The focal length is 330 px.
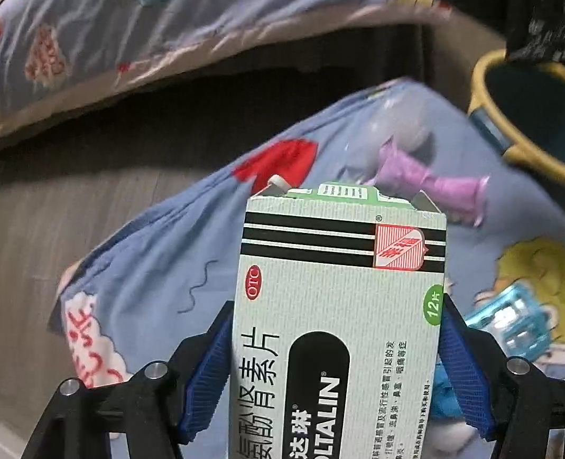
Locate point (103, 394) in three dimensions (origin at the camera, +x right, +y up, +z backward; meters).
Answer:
(-0.054, -0.047, -0.075)

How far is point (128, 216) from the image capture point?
0.645 metres

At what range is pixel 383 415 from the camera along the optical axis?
8.6 cm

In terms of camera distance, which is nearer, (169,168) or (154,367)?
(154,367)

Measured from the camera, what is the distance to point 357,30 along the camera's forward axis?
0.447 meters

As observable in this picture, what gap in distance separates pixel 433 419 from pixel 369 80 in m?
0.523

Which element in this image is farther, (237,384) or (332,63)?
(332,63)

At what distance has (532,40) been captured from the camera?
0.132 metres

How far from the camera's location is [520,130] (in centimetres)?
45.7

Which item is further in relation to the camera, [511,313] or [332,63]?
[332,63]

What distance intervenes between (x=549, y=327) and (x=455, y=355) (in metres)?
0.232

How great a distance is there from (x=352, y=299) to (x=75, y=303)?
1.071 feet

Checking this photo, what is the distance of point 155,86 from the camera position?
1.925 ft

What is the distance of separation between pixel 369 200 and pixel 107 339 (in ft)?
0.944

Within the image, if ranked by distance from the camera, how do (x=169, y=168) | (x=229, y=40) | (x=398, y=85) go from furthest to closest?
(x=169, y=168), (x=229, y=40), (x=398, y=85)

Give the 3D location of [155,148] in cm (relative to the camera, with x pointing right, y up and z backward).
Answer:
(-30.8, 18.8, -72.0)

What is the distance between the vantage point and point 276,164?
0.331 m

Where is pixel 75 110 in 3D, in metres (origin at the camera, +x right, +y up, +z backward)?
(-0.532, 0.283, -0.656)

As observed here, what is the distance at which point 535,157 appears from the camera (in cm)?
26.1

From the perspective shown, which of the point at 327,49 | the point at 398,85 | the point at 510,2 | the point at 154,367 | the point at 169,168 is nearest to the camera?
the point at 154,367

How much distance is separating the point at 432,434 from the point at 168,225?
29.5 centimetres

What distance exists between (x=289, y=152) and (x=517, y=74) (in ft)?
1.270

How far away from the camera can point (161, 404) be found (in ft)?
0.230
